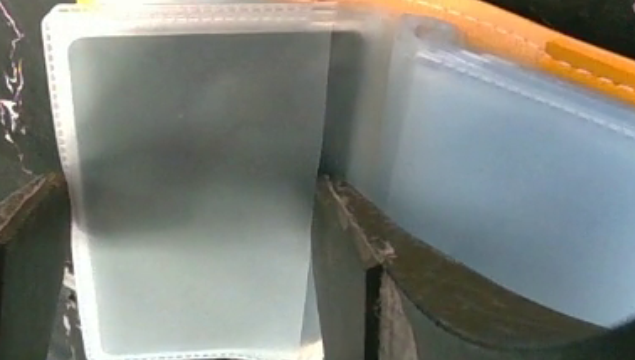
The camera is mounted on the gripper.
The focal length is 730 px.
- closer: the point at <54, 206> or the point at <432, 261>: The point at <432, 261>.
- lens-to-point at <546, 283> distance: 13.4 cm.
- the point at <471, 349> depth value: 5.8 cm.
- measured depth of the point at <14, 300>: 10.1 cm.
- distance from the point at <471, 349> to the point at <432, 261>: 4.2 cm.
- depth at the point at <26, 254>: 10.8 cm.
- range to the point at <558, 83>: 11.8 cm.
